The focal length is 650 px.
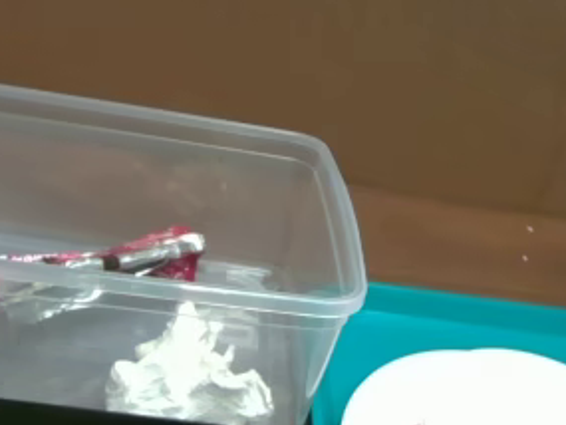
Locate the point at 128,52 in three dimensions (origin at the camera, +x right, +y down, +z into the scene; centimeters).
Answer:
(-13.5, -13.9, 57.8)

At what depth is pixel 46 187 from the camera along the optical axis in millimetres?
411

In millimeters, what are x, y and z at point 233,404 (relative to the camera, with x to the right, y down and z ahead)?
(-22, 85, 281)

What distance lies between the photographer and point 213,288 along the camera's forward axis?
0.24 m

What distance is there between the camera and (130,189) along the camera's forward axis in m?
0.41

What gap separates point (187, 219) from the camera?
1.386 ft

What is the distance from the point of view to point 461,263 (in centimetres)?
53.1

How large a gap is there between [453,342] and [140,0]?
1.241 feet

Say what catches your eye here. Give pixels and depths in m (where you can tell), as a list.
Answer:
- tissue (187, 368): 0.266 m
- wrapper (120, 259)

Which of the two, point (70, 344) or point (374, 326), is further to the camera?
point (374, 326)

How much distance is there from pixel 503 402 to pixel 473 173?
34.2cm

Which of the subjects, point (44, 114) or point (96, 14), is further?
point (96, 14)

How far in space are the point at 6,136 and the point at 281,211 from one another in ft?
0.57

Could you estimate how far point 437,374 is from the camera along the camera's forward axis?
0.36 metres

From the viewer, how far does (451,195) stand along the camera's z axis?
0.64 m

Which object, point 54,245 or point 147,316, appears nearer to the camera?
point 147,316

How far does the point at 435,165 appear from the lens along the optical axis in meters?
0.63

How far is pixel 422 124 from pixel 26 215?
362 millimetres
